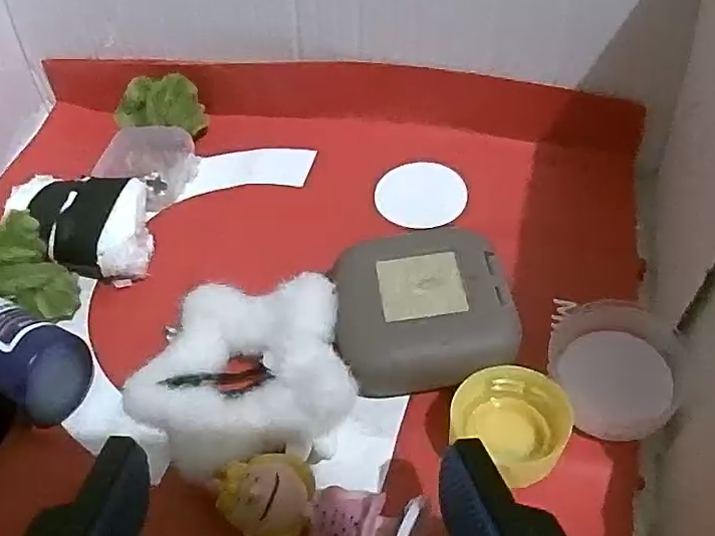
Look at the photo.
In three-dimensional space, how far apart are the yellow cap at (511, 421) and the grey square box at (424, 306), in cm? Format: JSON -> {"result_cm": 3.8}
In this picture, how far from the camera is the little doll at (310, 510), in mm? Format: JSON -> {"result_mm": 134}
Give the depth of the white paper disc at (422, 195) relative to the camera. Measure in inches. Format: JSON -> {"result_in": 8.3}
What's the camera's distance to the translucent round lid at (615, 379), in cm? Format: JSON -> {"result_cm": 15.0}
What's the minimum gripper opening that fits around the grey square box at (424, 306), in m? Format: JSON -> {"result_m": 0.048}
